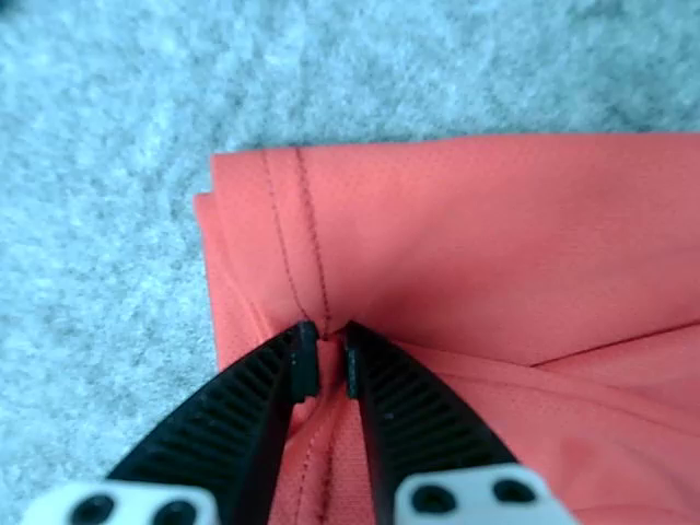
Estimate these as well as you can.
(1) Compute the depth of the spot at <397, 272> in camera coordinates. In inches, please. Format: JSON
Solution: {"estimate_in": 4.5}
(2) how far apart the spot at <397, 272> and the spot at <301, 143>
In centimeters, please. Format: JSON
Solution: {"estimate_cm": 3.7}
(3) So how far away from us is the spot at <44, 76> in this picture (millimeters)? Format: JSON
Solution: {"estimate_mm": 99}
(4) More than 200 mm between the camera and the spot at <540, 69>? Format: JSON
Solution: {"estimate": false}
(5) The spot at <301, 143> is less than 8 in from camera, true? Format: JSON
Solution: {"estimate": true}
